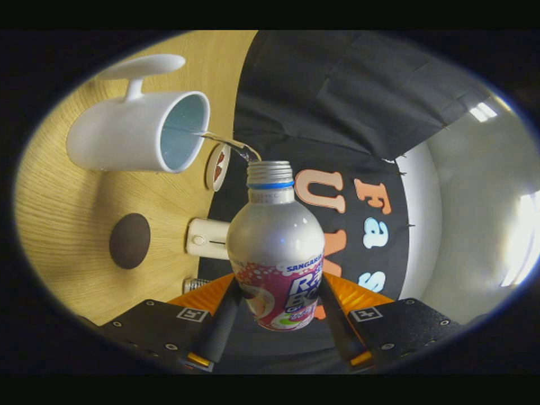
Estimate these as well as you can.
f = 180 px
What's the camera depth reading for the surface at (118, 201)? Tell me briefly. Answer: The surface at (118, 201) is at a depth of 181 mm.
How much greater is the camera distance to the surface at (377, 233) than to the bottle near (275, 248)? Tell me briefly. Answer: The surface at (377, 233) is farther from the camera than the bottle near (275, 248) by 880 mm.
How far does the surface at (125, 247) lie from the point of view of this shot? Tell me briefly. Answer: From the lens, the surface at (125, 247) is about 202 mm away.
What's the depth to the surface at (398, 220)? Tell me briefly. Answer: The estimated depth of the surface at (398, 220) from the camera is 1039 mm.
